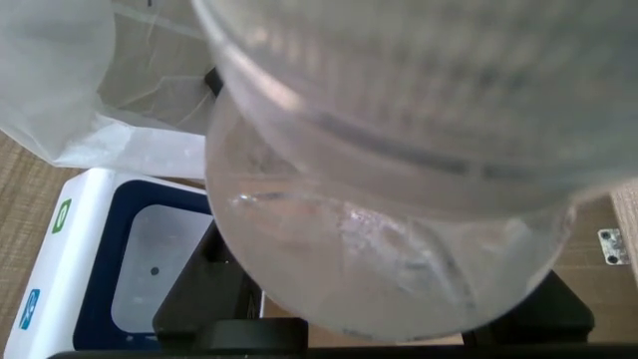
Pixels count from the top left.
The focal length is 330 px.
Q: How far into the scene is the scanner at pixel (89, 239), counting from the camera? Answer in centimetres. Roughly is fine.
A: The camera is separated from the scanner at pixel (89, 239) by 18cm.
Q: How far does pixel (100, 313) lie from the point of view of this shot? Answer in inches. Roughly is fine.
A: Pixel (100, 313) appears at a camera distance of 7in.
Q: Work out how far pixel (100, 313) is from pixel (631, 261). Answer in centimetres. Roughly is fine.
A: Pixel (100, 313) and pixel (631, 261) sit about 40cm from each other.
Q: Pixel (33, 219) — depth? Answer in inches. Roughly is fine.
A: Pixel (33, 219) sits 8in from the camera.
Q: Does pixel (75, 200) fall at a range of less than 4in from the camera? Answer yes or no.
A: No
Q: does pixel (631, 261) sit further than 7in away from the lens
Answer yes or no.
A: Yes
